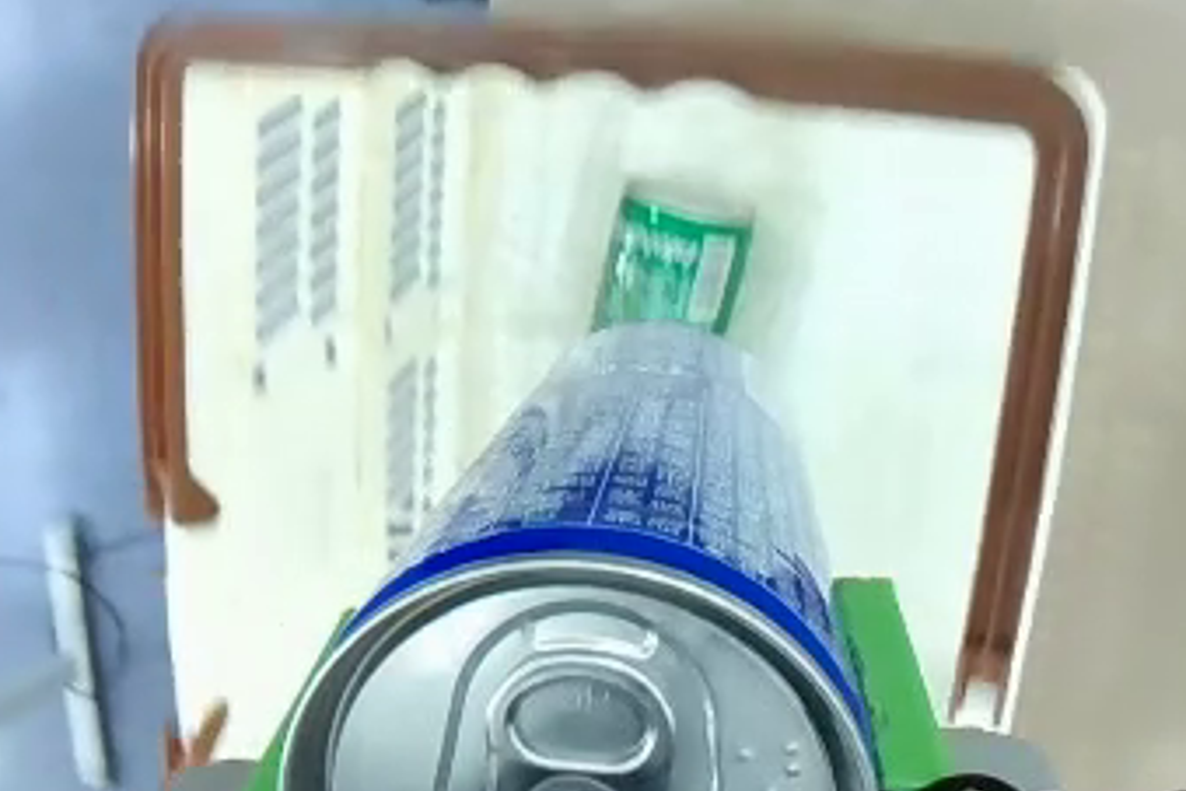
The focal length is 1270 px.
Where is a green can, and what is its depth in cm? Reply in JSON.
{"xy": [676, 253], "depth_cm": 45.0}
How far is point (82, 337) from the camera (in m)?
1.784
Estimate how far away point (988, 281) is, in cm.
45.9
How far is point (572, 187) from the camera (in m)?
0.514
